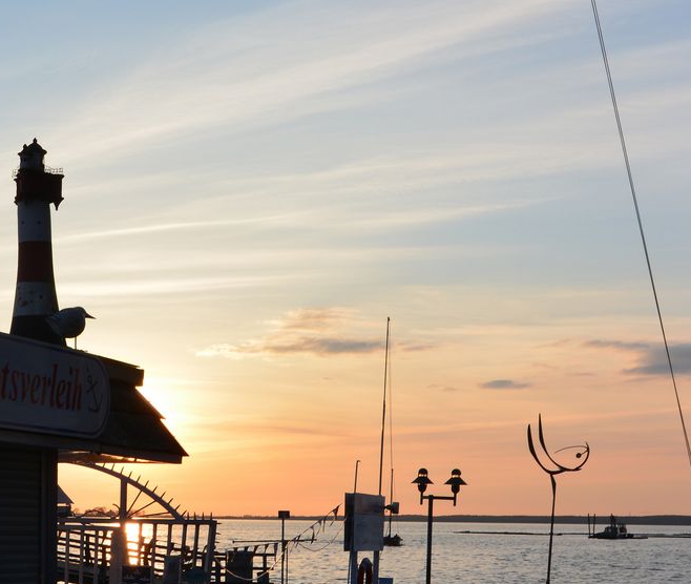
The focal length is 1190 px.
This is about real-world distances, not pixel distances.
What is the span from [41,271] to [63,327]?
13809 mm

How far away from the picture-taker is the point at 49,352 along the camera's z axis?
1244cm

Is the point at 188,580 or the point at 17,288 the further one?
the point at 17,288

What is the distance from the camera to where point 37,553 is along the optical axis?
13318 millimetres

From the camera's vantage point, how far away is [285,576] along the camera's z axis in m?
60.2

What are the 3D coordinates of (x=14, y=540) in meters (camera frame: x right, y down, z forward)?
(-3.63, 2.72, 12.96)

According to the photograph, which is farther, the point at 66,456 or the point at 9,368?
the point at 66,456

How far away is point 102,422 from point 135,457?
107cm

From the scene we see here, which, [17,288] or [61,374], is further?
[17,288]

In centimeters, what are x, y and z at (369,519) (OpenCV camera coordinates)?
(52, 509, 2684)

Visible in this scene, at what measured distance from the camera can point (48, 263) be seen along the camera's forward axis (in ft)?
103

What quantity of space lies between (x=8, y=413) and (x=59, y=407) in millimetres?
856

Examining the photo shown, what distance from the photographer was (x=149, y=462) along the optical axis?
1475cm

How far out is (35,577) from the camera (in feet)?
43.5

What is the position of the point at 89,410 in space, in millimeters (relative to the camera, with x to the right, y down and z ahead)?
(-2847, 1315, 13170)

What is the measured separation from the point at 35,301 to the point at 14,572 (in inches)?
715

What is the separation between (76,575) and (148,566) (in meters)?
22.3

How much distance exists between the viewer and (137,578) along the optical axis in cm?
1486

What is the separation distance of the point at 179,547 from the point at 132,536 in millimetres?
6474

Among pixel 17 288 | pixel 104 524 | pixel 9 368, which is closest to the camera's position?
pixel 9 368

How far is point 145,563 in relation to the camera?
50.3 ft

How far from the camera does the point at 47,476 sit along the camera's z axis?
13.5 meters

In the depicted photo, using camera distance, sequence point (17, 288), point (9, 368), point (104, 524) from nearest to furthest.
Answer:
point (9, 368) < point (104, 524) < point (17, 288)
